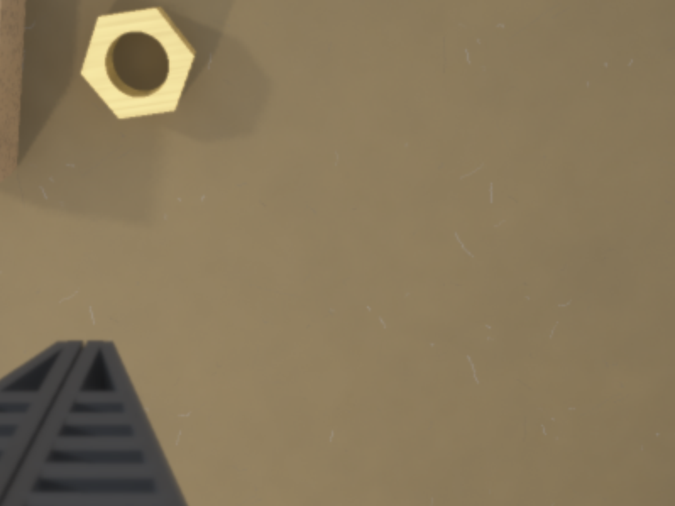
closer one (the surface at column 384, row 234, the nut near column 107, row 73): nut near column 107, row 73
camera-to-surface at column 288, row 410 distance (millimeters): 319
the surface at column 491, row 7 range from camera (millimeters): 278
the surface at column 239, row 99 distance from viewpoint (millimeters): 276
